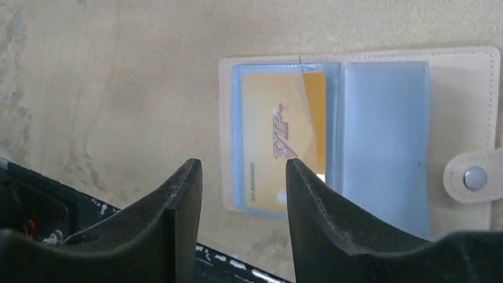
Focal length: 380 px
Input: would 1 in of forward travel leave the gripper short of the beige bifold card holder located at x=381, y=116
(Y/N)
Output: Y
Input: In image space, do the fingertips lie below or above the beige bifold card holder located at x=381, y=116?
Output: below
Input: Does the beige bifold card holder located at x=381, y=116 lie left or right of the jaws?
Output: right
